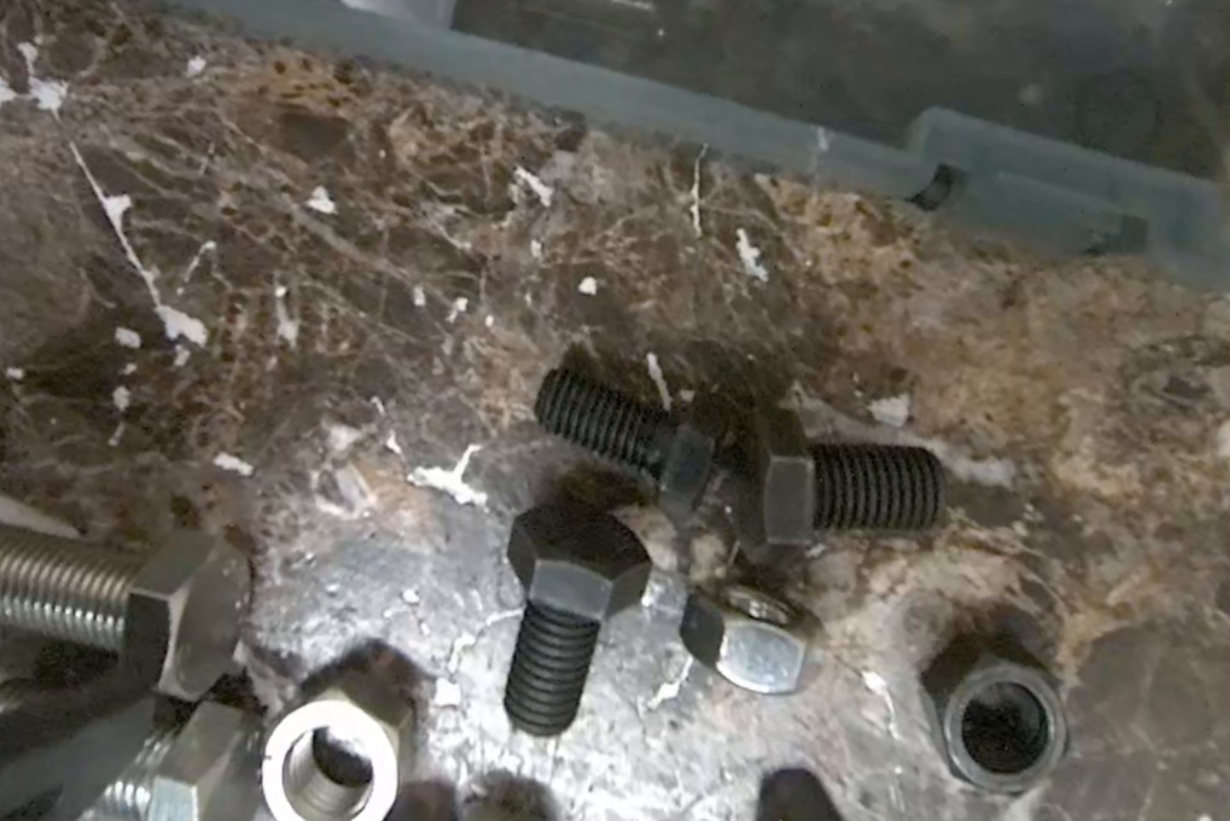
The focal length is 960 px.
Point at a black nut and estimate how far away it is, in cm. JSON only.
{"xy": [994, 695], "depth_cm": 16.6}
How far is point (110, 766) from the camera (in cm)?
14.7
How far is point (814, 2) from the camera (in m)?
0.173
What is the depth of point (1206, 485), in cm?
17.1
